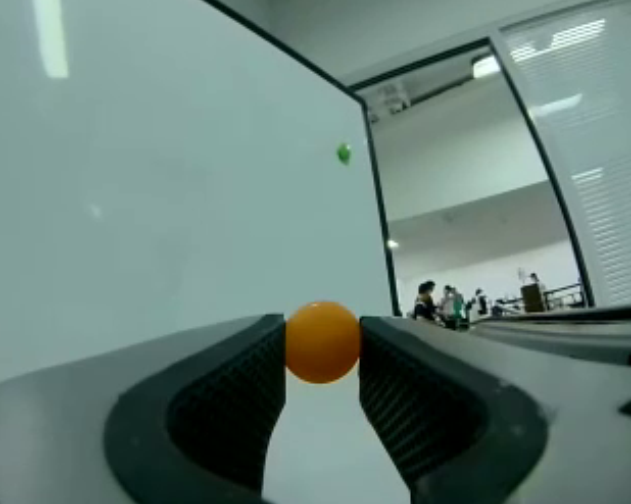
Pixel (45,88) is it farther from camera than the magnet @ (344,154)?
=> no
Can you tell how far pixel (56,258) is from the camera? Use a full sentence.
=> The distance from the camera to pixel (56,258) comes out to 7.5 inches.
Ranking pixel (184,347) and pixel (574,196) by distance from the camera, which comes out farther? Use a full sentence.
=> Of pixel (184,347) and pixel (574,196), the one sitting further away is pixel (574,196).
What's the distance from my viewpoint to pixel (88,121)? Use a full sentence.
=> Pixel (88,121) has a depth from the camera of 8.3 inches.
